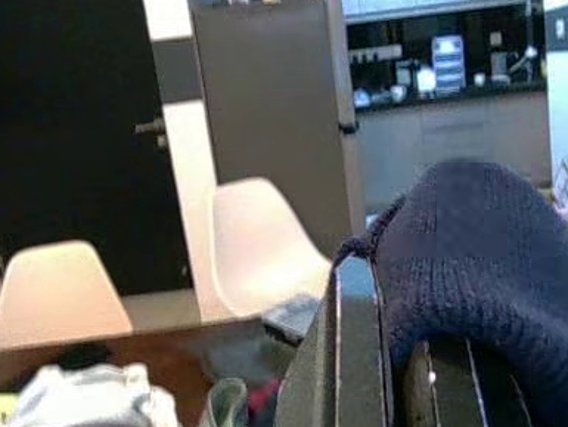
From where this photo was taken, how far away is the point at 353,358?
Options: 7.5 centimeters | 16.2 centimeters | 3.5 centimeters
7.5 centimeters
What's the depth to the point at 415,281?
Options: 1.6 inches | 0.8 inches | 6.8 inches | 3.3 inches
3.3 inches
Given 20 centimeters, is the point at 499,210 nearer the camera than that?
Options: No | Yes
Yes
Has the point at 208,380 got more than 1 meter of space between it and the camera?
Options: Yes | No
No
